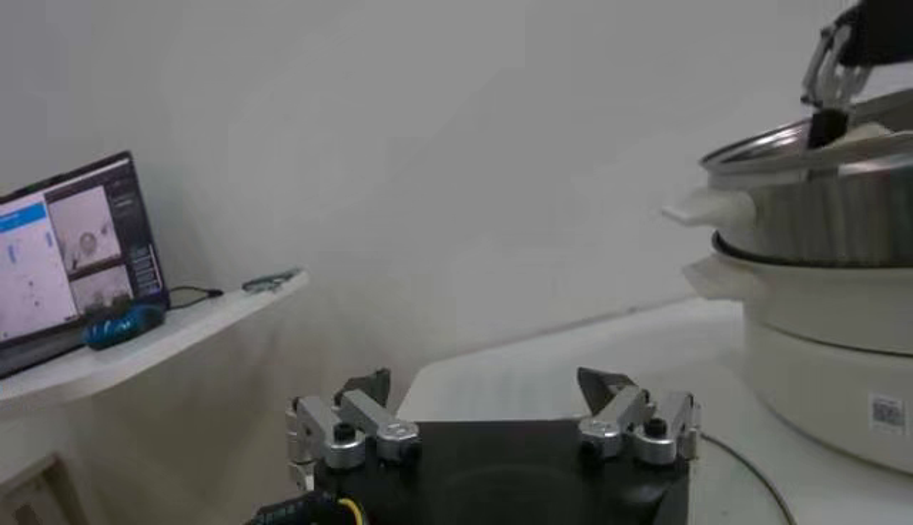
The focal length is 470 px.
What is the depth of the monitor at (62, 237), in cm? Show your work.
Real span ≈ 23.9 cm
Opposite edges: (48, 180), (84, 320)
Span in the image = √((84 − 48)² + (320 − 180)²) = 145 px
Distance from the camera = focal length × real span ÷ span in the image = 470 × 23.9 ÷ 145 = 77.5 cm
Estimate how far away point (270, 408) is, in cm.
86.2
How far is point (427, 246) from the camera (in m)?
0.746
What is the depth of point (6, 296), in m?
0.795
